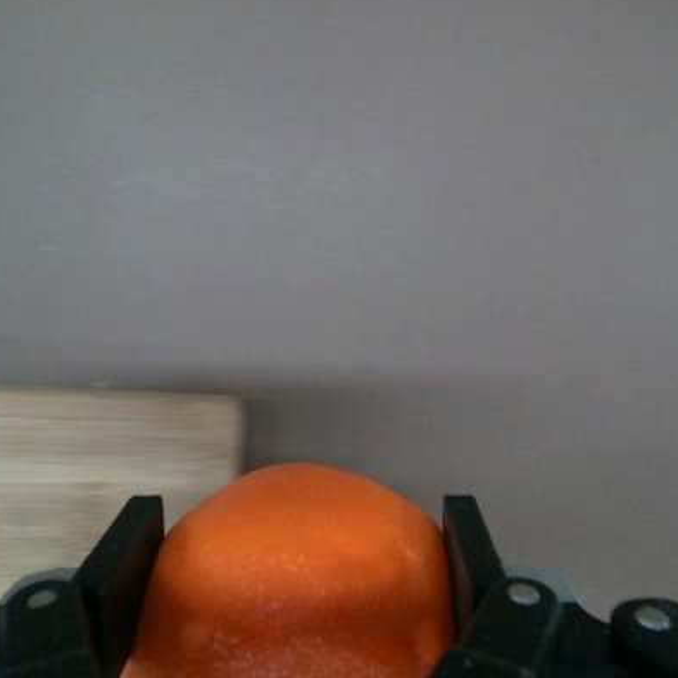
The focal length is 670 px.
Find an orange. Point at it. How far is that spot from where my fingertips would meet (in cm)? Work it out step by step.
Where the fingertips would meet: pixel (301, 524), depth: about 16.4 cm
Orange: pixel (306, 573), depth: about 12.7 cm
Ahead = object depth - fingertip depth = 12.7 - 16.4 = -3.7 cm
Right of the fingertips: about 0.3 cm
Down from the fingertips: about -0.5 cm
Distance = sqrt(ahead^2 + right^2 + down^2) = sqrt((-3.7)^2 + 0.3^2 + (-0.5)^2) = 3.7 cm
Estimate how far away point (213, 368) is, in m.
0.290
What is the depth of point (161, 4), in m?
0.291
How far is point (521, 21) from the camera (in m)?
0.317
